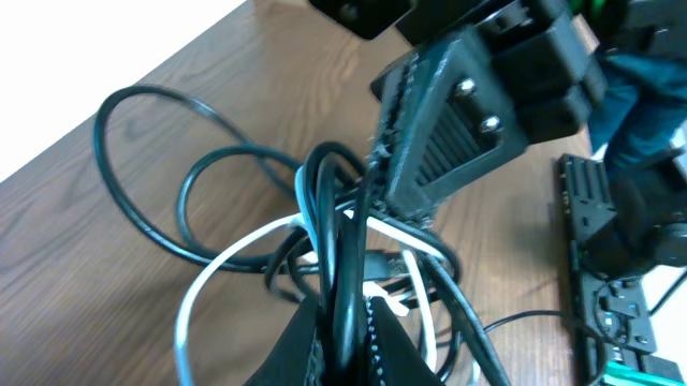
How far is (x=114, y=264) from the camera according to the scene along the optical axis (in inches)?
15.69

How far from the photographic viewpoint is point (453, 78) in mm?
147

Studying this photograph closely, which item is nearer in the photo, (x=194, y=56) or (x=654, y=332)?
(x=654, y=332)

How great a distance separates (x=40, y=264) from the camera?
39.2 cm

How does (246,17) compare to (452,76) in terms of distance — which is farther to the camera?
(246,17)

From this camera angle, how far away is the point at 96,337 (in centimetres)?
34.7

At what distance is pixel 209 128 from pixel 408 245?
1.622 ft

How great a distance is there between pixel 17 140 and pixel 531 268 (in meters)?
0.698

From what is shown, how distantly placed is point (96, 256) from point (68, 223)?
6.9 centimetres

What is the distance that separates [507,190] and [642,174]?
0.191 metres

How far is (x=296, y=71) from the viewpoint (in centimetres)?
68.4

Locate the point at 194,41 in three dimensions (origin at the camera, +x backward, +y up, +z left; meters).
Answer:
(-0.730, 0.322, 0.319)

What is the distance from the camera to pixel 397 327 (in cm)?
7.6

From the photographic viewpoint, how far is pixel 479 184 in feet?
1.723

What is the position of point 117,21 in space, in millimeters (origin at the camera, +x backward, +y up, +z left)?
(-557, 278, 370)

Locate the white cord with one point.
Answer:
(196,286)

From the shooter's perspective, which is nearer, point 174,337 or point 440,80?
point 440,80

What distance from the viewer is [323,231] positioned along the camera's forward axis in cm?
9.7
